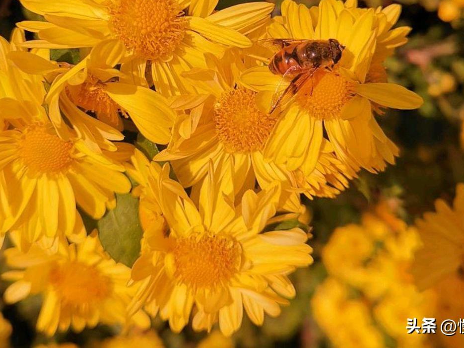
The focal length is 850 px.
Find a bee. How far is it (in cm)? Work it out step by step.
Position in the image: (301, 62)
Edge pixels: (270, 106), (334, 39)
Apparent size = √((334 − 270)² + (106 − 39)²) = 93 px
Real size ≈ 1.5 cm
Distance from the camera = focal length × real size / apparent size = 850 × 1.5 / 93 = 13.7 cm
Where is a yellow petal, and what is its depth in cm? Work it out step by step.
Position in the image: (390, 95)
Edge pixels: (356, 88), (423, 102)
Apparent size = √((423 − 356)² + (102 − 88)²) = 68 px
Real size ≈ 1.1 cm
Distance from the camera = focal length × real size / apparent size = 850 × 1.1 / 68 = 13.8 cm
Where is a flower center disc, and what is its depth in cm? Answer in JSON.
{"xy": [148, 21], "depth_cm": 14.3}
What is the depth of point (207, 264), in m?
0.150
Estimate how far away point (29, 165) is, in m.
0.145
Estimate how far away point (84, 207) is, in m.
0.147
